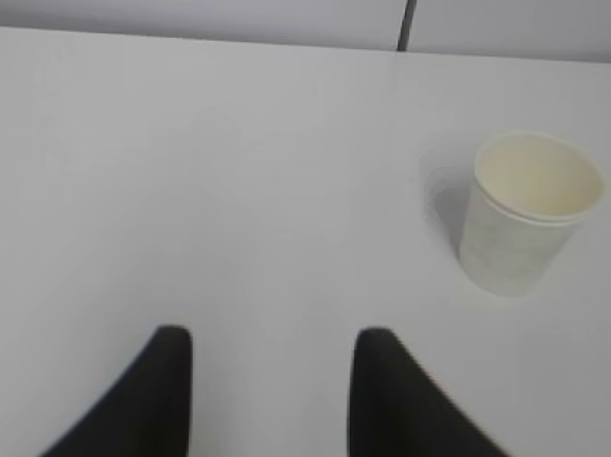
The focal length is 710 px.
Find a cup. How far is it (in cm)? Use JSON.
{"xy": [536, 189], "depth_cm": 46.0}
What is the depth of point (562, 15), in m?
0.619
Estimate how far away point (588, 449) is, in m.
0.385
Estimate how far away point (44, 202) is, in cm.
49.6
